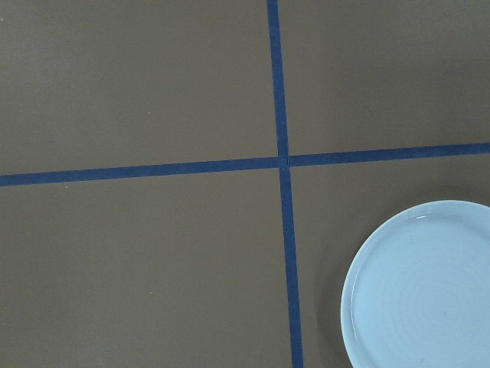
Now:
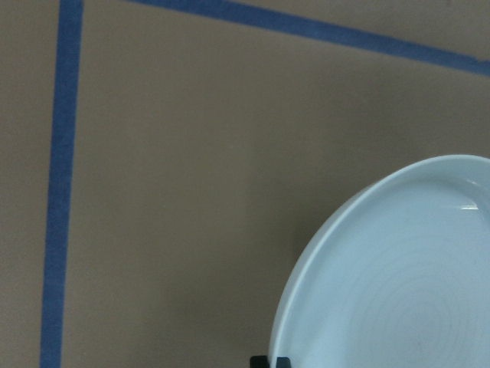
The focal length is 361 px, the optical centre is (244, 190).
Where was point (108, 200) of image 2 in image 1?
[317, 271]
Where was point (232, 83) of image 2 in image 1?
[378, 191]
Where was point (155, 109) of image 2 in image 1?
[335, 214]
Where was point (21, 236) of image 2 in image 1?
[274, 297]
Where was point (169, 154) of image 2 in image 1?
[347, 239]
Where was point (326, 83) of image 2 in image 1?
[440, 177]
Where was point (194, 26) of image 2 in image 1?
[350, 163]
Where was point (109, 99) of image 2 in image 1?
[310, 214]
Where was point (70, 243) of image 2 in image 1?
[299, 299]
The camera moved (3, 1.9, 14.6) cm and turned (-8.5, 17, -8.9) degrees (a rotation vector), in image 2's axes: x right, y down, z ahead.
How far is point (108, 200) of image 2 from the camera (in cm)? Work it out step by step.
In image 1: (317, 271)
Lens distortion: small
Corrected for the turn = (317, 271) rotated by (8.5, -17, 8.9) degrees = (200, 217)
Shift in x = 200 − 108 = 92 px
Pixels from centre = 200 − 244 = -44 px
Depth = (focal length × move right − pixels from centre × move ahead) ÷ shift = (361 × 3 − (-44) × 14.6) ÷ 92 = (1083 − (-642.4)) ÷ 92 = 1725.4 ÷ 92 = 18.8 cm
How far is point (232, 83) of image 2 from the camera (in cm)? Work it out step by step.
In image 1: (378, 191)
Lens distortion: small
Corrected for the turn = (378, 191) rotated by (8.5, -17, 8.9) degrees = (268, 150)
Shift in y = 150 − 83 = 67 px
Pixels from centre = 150 − 190 = -40 px
Depth = (focal length × move down − pixels from centre × move ahead) ÷ shift = (361 × 1.9 − (-40) × 14.6) ÷ 67 = (685.9 − (-584)) ÷ 67 = 1269.9 ÷ 67 = 19.0 cm
